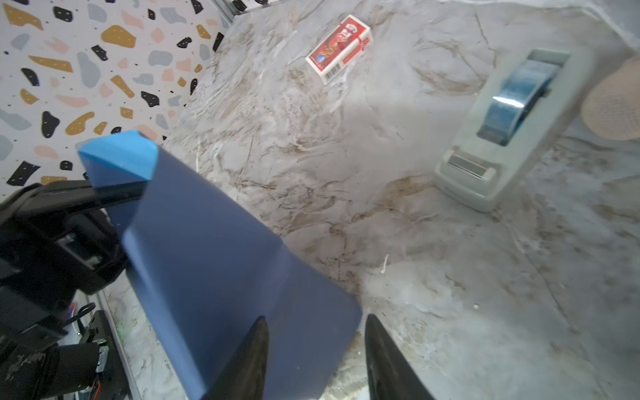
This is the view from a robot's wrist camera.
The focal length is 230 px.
Operator: Camera-to-point column 201, row 152 range, in inches? Roughly is fine.
Robot: 18
Operator: Camera-to-point column 527, row 347 range, in inches? Roughly is fine.
Robot: 6
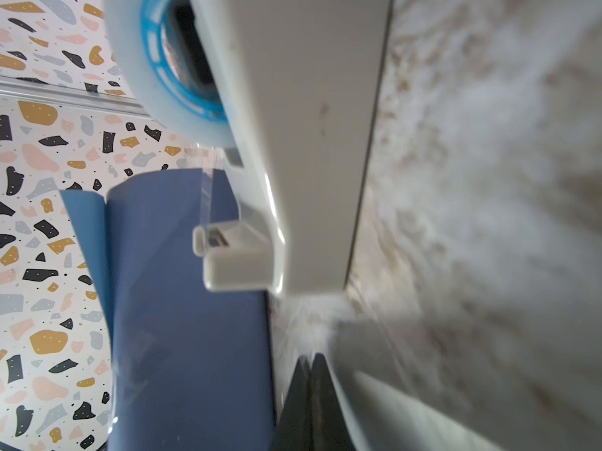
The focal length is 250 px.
Operator: Camera-to-point column 254, row 369 range, in inches? Roughly is fine.
Robot: 6
Operator: Camera-to-point column 315, row 242 range, in inches? Roughly is fine.
Robot: 3
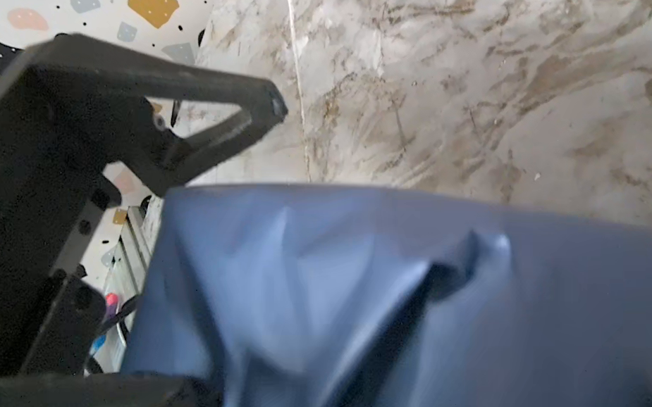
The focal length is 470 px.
Operator: Camera-to-point column 647, row 210 range, in inches? Roughly is fine.
Robot: 6
Operator: Camera-to-point column 179, row 84 range, in inches? Roughly is fine.
Robot: 7
